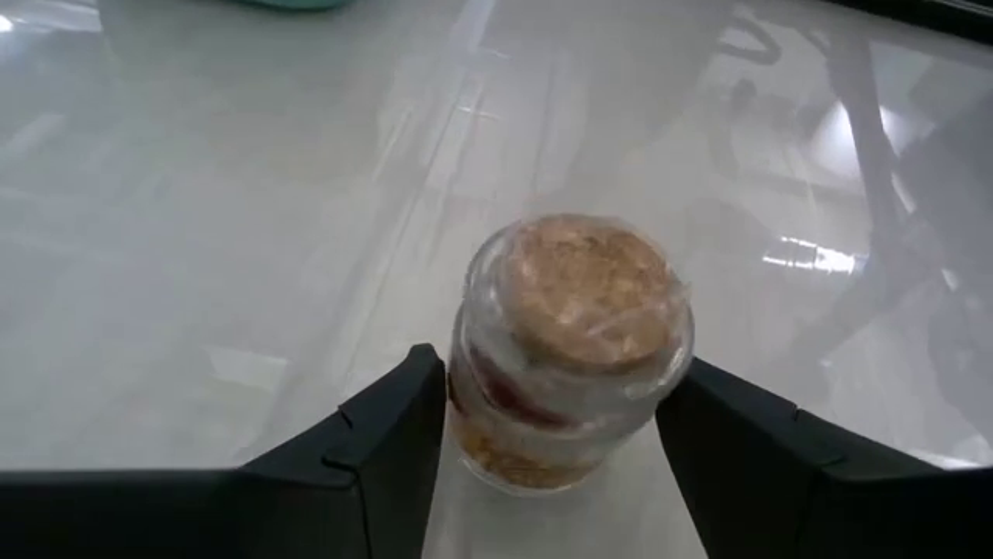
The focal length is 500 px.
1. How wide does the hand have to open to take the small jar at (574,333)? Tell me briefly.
To grasp the small jar at (574,333), the gripper must open about 1.6 inches.
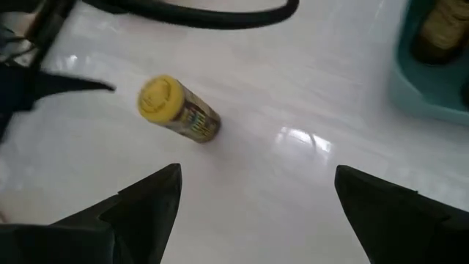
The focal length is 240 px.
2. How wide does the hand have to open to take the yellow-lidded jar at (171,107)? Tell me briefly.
To grasp the yellow-lidded jar at (171,107), the gripper must open about 1.8 inches.
